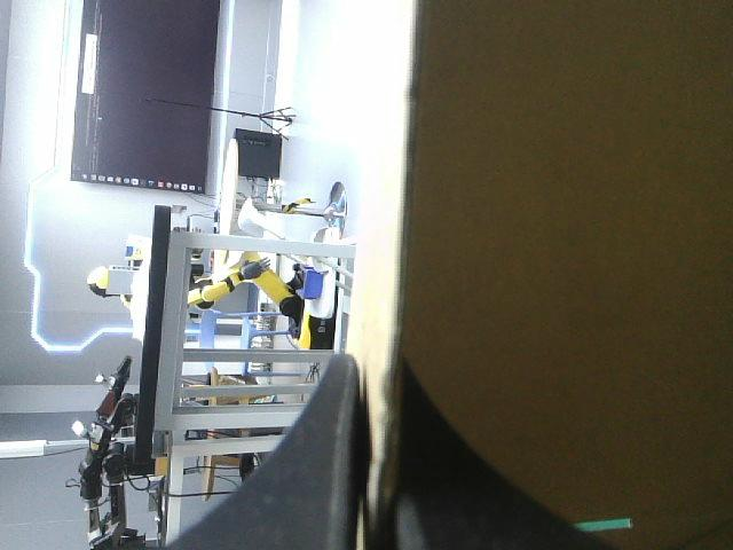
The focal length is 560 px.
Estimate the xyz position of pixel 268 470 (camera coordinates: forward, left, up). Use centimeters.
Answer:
(7.6, 1.3, -3.0)

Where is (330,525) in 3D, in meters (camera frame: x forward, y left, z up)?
(0.062, 0.003, -0.030)

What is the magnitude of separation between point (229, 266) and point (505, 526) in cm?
356.9

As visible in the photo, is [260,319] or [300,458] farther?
[260,319]

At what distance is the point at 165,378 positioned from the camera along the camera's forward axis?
177.2 cm

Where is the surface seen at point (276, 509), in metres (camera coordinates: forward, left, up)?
(0.066, 0.010, -0.030)

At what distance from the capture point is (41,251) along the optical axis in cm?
551.1

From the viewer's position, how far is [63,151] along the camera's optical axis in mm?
5474

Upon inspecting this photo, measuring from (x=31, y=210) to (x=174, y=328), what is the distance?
452.7cm

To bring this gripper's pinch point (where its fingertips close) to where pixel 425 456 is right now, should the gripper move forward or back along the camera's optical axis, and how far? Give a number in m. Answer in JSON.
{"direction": "back", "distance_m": 0.042}

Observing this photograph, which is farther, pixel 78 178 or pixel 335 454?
pixel 78 178

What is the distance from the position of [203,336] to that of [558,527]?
17.100ft

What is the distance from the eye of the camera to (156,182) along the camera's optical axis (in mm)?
5766

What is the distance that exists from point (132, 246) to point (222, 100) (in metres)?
3.323

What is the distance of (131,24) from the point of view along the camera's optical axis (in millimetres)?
5576

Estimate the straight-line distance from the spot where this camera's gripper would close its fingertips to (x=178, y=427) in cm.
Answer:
187.5

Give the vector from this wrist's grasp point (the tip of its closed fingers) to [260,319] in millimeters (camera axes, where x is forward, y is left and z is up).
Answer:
(5226, 962, -651)

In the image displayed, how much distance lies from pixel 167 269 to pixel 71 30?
4756mm

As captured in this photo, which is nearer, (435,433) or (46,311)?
(435,433)

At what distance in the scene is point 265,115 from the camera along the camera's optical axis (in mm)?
6004

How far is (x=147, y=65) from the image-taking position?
18.543ft

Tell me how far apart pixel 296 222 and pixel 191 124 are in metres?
2.653

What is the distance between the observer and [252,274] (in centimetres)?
350.8

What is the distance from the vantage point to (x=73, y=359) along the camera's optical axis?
5.672m

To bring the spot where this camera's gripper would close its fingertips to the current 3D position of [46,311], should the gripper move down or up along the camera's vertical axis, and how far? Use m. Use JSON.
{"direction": "down", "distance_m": 0.595}
